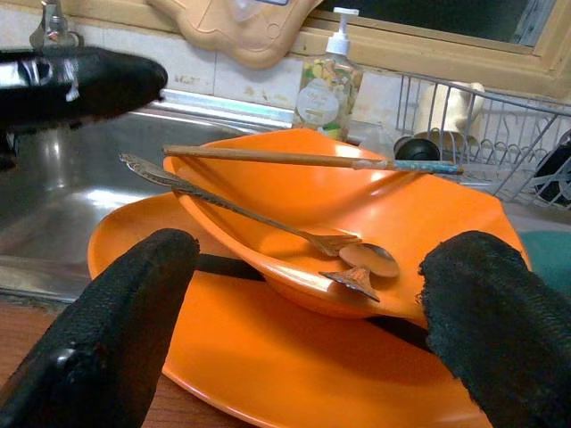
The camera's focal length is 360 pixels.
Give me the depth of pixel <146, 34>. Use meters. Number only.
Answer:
0.589
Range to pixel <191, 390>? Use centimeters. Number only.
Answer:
13.3
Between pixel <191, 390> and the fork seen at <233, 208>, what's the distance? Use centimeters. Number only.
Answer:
8.9
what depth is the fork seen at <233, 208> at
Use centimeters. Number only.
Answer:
19.0
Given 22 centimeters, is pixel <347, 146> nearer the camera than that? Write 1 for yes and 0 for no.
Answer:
0
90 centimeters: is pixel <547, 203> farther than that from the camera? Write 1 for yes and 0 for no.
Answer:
0
